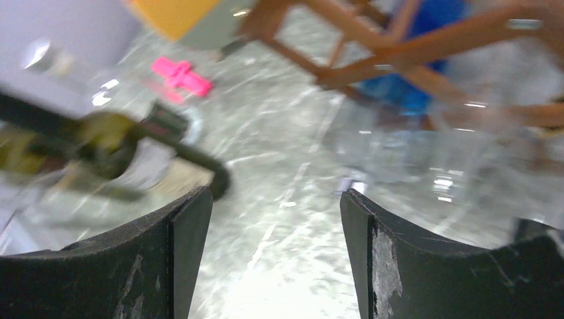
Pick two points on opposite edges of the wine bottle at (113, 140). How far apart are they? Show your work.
Real size ≈ 6.7 cm
Endpoints: (98, 176), (125, 115)
Size in pixels = √((125 − 98)² + (176 − 115)²) = 67 px
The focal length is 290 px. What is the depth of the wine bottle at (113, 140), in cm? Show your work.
Distance = focal length × real size ÷ size in pixels = 290 × 6.7 ÷ 67 = 29.0 cm
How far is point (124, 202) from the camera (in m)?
0.511
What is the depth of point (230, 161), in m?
0.455
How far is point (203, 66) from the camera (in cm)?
53.3
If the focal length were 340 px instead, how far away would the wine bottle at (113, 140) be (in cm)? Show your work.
Distance = focal length × real size ÷ size in pixels = 340 × 6.7 ÷ 67 = 34.0 cm
